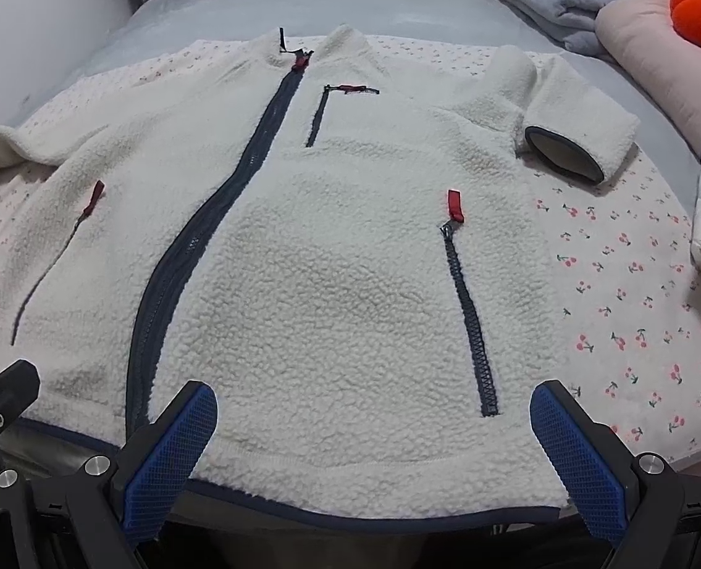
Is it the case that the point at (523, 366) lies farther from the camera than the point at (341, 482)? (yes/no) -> yes
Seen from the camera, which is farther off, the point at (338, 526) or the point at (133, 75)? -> the point at (133, 75)
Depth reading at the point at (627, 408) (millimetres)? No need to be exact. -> roughly 221 mm
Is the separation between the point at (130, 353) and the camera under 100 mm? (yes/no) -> no
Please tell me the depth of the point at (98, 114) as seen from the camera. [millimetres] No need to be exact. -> roughly 476 mm
